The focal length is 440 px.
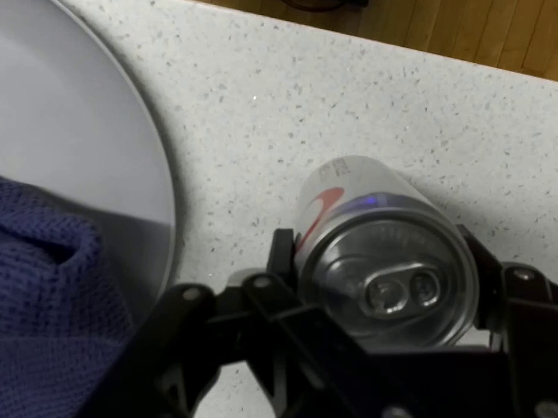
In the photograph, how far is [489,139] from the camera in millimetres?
242

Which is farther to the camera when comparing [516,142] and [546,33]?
[546,33]

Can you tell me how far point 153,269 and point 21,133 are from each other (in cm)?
10.2

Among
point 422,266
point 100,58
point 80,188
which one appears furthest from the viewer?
point 80,188

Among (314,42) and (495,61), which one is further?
(495,61)

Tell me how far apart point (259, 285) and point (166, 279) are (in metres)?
0.14

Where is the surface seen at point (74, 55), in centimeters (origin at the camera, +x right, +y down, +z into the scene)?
(-10.4, -7.8, 22.4)

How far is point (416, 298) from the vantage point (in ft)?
0.45

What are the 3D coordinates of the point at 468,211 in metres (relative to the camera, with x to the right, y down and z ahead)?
(0.111, 0.002, 0.254)

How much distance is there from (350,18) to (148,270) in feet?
3.09

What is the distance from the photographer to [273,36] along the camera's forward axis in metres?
0.23

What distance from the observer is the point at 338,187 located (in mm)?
167

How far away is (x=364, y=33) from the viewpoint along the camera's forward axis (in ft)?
3.38

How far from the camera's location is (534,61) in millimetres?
1041

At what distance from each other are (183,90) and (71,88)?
0.06 meters

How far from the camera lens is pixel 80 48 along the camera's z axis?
0.22m

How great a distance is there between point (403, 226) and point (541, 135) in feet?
0.52

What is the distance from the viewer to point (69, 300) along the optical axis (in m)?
0.17

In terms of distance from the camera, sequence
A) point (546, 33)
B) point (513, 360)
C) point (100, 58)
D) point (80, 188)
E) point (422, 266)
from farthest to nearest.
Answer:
1. point (546, 33)
2. point (80, 188)
3. point (100, 58)
4. point (422, 266)
5. point (513, 360)

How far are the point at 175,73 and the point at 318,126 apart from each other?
0.08 metres

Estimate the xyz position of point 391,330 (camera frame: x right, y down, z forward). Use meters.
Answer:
(0.036, 0.039, 0.141)

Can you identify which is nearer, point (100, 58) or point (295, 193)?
point (100, 58)

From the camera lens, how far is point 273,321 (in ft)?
0.33
